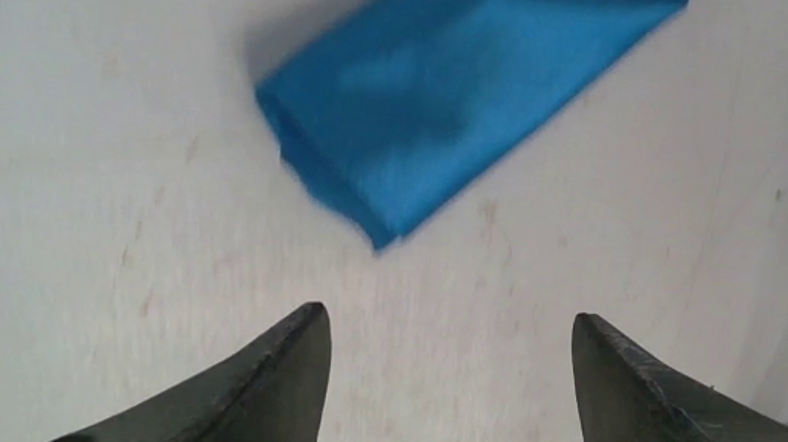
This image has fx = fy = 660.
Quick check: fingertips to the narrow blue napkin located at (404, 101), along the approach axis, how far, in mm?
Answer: 112 mm.
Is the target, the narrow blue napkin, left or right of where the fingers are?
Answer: Left.
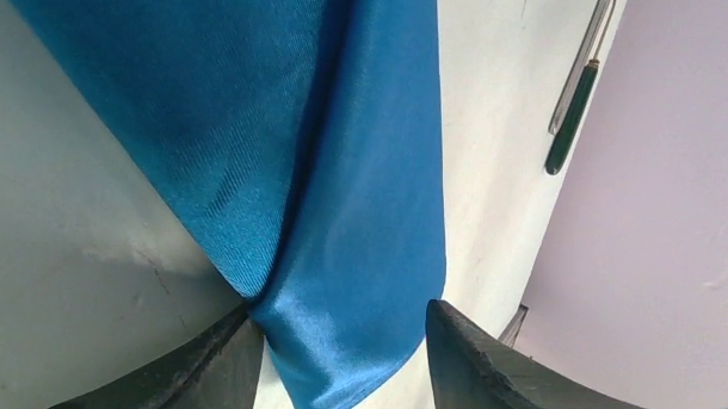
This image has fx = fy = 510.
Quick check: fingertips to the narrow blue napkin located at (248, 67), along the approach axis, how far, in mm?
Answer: 8 mm.
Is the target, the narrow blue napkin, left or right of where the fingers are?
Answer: Left.
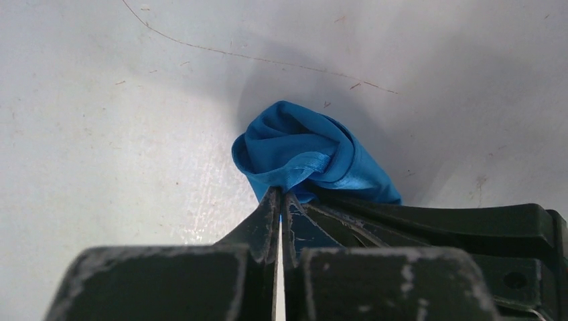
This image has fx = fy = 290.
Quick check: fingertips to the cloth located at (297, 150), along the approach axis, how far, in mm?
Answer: 16 mm.
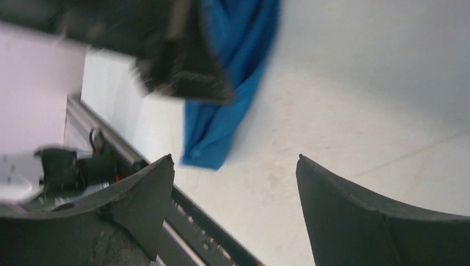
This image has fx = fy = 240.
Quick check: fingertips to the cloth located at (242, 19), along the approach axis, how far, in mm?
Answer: 198 mm.
